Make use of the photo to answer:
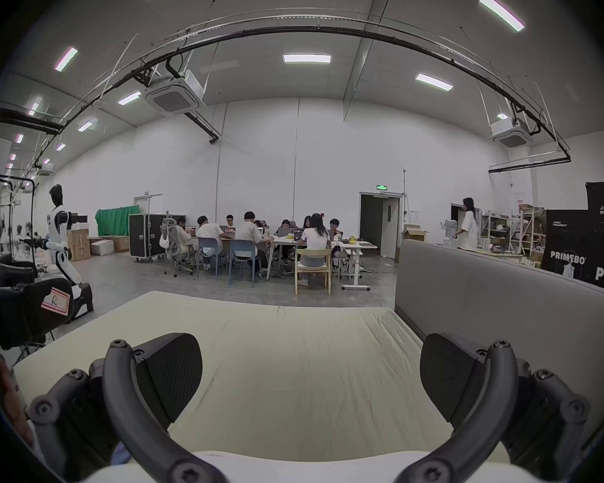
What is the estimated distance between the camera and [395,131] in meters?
5.75

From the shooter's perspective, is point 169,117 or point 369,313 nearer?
point 369,313

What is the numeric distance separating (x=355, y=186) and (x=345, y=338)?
573.4 centimetres

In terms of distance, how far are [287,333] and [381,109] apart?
761.4 centimetres

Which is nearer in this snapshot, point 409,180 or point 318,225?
point 318,225

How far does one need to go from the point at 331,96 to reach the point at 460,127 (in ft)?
18.46

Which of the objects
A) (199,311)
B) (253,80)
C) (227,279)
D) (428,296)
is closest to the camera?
(428,296)

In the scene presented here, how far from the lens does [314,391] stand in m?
0.58

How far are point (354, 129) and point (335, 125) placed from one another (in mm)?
669

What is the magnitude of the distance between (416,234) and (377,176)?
2.25 metres

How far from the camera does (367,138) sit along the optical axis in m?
5.83

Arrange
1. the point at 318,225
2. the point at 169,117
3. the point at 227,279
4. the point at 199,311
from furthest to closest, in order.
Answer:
the point at 169,117
the point at 227,279
the point at 318,225
the point at 199,311

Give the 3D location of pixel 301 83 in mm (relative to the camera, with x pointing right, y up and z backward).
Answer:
(-71, 4977, -4953)

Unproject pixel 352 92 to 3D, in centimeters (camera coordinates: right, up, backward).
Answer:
(138.9, 423.4, -444.2)

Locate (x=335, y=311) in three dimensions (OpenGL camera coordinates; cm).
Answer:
(22.6, -48.3, -129.3)

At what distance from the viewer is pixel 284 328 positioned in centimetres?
104.6

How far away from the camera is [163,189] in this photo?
6.12 metres

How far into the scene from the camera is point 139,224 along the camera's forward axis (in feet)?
13.36

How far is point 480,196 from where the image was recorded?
5.86 meters

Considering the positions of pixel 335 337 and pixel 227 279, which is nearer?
pixel 335 337

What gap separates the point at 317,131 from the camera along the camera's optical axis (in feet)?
19.21

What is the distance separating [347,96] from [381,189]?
3.27 meters

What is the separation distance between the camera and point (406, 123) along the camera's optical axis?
569.9 centimetres
